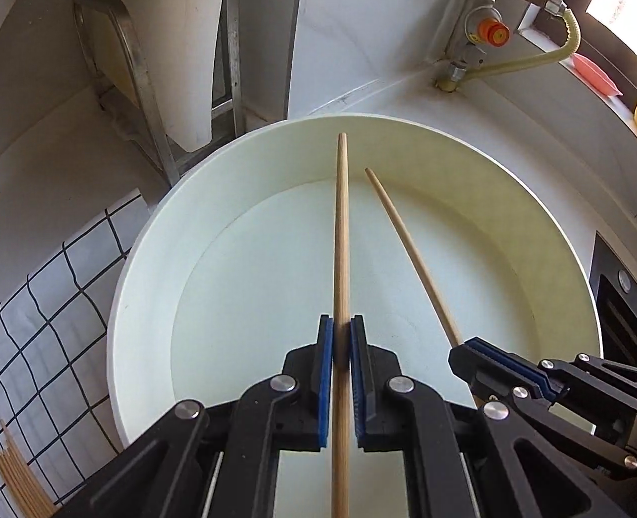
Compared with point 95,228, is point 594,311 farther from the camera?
No.
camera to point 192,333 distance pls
6.6 inches.
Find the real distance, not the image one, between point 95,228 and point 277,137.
6.1 inches.
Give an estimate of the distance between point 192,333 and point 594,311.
10.3 inches.
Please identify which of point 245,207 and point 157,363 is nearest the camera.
Point 157,363.
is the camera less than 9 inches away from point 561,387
Yes.
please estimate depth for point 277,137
7.0 inches.
